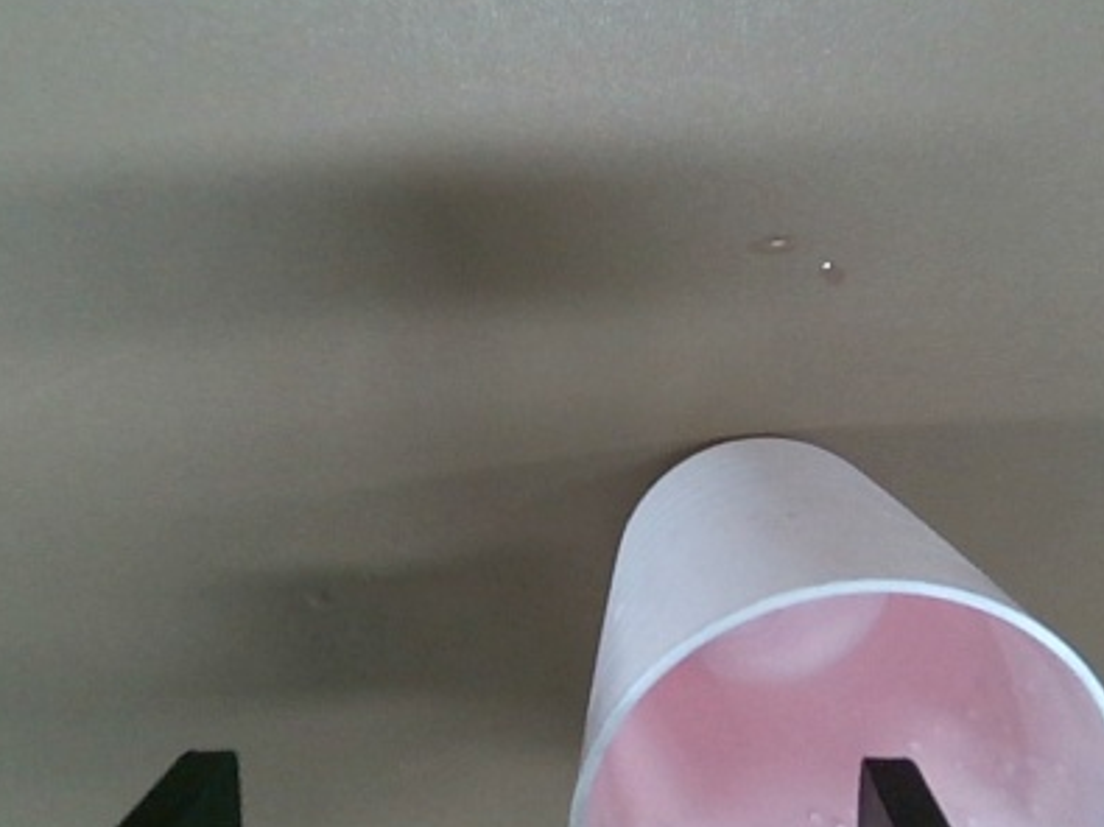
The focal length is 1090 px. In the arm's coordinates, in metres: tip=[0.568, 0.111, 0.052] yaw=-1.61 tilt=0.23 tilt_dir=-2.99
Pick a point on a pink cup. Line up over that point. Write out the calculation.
Pink cup: at (795, 635)
Where the gripper would land: (556, 601)
Gap right in the picture ≈ 0.048 m
Gap up in the picture ≈ -0.008 m
Picture right, in the arm's axes = (cos(yaw), sin(yaw)) = (cos(-1.61), sin(-1.61)) = (-0.039, -0.999)
Picture up, in the arm's axes = (-sin(yaw), cos(yaw)) = (0.999, -0.039)
Move = gap right × picture right + gap up × picture up = 0.048 × (-0.039, -0.999) + (-0.008) × (0.999, -0.039) = (-0.010, -0.048) m
New position = tip + move = (0.568, 0.111) + (-0.010, -0.048) = (0.558, 0.063) m
Distance to move = √((-0.010)² + (-0.048)²) = 0.049 m
Already lined up (within 0.02 m)? 0.049 ≥ 0.02, so no
